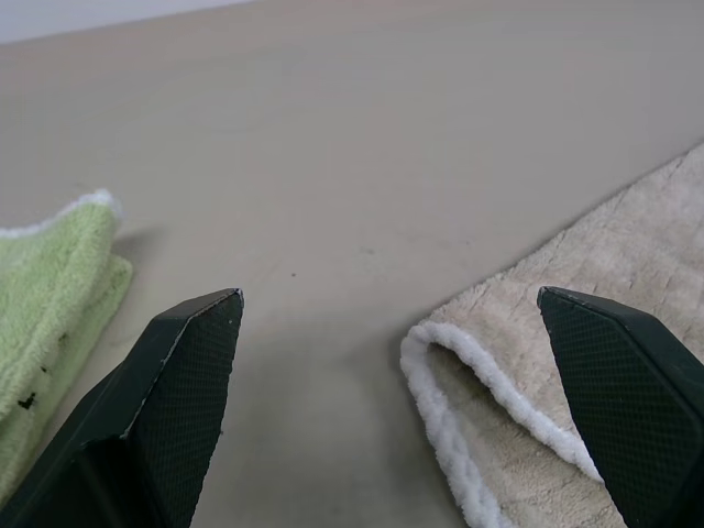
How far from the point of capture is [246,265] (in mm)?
226

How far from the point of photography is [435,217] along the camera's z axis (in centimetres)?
24.1

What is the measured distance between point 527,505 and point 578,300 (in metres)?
0.081

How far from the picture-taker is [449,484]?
0.461 ft

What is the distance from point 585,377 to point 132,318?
0.193m

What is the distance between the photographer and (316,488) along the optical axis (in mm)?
141

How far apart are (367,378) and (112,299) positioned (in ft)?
0.416

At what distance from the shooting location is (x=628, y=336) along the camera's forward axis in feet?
0.237

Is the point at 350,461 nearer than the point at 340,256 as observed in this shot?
Yes

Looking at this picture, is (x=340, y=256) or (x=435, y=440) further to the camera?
(x=340, y=256)

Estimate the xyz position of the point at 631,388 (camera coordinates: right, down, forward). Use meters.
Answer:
(0.046, 0.020, 0.070)

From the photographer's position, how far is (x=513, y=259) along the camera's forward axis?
21.2 cm

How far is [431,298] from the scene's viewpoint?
198 mm

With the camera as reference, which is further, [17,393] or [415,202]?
[415,202]

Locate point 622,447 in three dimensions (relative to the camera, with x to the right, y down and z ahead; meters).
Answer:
(0.046, 0.031, 0.073)

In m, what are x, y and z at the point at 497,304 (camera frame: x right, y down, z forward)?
(0.063, 0.017, 0.190)

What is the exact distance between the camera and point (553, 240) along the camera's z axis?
0.217m

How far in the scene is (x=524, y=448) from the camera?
0.478 feet

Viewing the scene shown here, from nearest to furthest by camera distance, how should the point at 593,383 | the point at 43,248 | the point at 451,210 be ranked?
the point at 593,383 < the point at 43,248 < the point at 451,210

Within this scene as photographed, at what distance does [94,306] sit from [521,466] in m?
0.183

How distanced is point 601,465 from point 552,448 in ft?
0.238

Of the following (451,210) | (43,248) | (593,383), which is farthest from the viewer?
(451,210)

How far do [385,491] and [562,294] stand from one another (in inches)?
3.47
